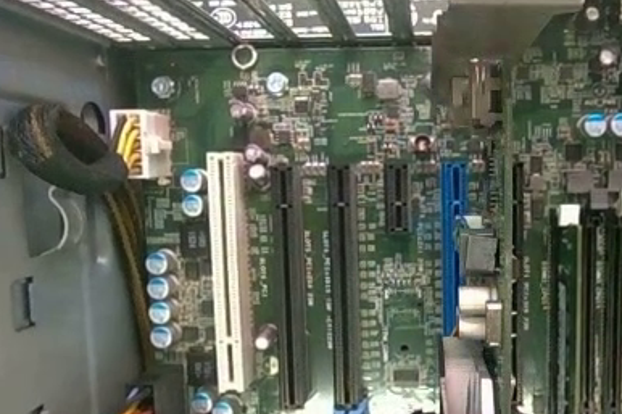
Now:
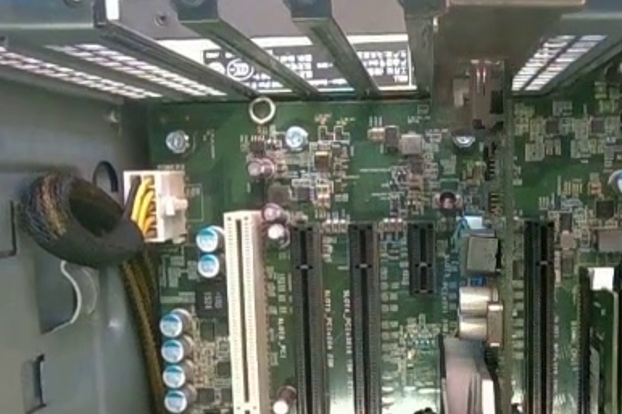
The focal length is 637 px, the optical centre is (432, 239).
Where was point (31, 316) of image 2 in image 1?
[19, 239]
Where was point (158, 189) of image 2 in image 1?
[144, 127]
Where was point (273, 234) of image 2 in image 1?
[254, 174]
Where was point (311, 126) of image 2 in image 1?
[292, 72]
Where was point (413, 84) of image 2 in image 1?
[389, 31]
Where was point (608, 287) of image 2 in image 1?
[574, 223]
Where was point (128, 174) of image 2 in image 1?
[114, 113]
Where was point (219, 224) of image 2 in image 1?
[203, 166]
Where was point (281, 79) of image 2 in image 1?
[261, 22]
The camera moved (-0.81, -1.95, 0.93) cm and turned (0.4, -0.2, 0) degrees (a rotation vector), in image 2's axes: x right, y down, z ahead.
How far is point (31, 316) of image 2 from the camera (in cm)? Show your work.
Same point in image 1: (19, 239)
Lens distortion: small
Without the rotation = (19, 239) rotated by (-0.4, 0.2, 0) degrees = (22, 243)
Parallax in y = 243 - 316 = -73 px
Pixels from centre = 243 - 239 = 4 px
Depth = (focal length * move down - pixels from centre * move ahead) / parallax = (637 * (-1.95) - 4 * 0.93) / (-73) = (-1242.15 - 3.72) / (-73) = -1245.87 / (-73) = 17.1 cm
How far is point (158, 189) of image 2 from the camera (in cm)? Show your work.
Same point in image 1: (144, 127)
Lens distortion: small
Without the rotation = (144, 127) rotated by (-0.4, 0.2, 0) degrees = (147, 132)
Parallax in y = 132 - 189 = -57 px
Pixels from centre = 132 - 239 = -107 px
Depth = (focal length * move down - pixels from centre * move ahead) / parallax = (637 * (-1.95) - (-107) * 0.93) / (-57) = (-1242.15 - (-99.51)) / (-57) = -1142.64 / (-57) = 20.0 cm
